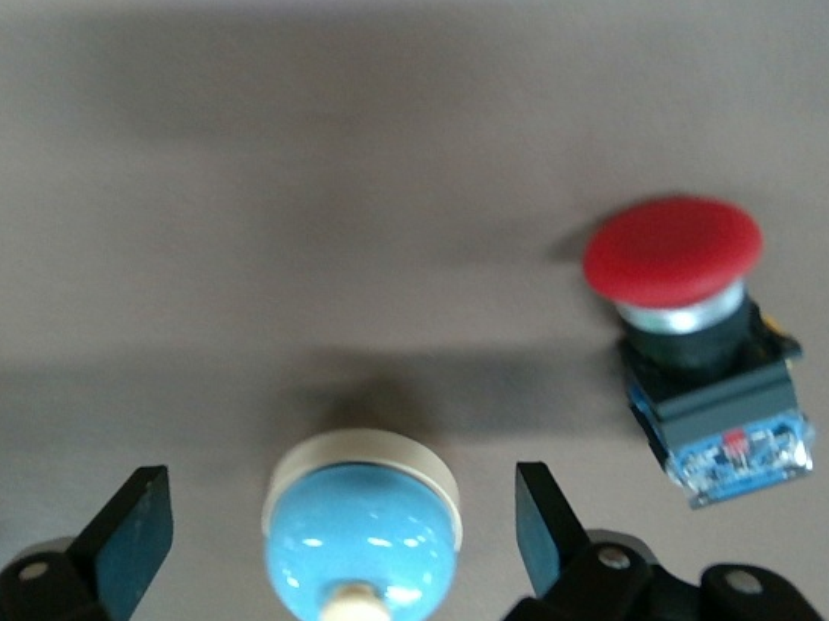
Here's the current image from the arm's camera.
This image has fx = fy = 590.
Someone told to hand over the right one of the red push button near (x=691, y=336) and the bell near (x=362, y=539), as seen in this photo, gives the red push button near (x=691, y=336). Was that wrong?
=> no
In the camera image, which one lacks the other on its left side: the red push button near (x=691, y=336) or the bell near (x=362, y=539)?
=> the bell
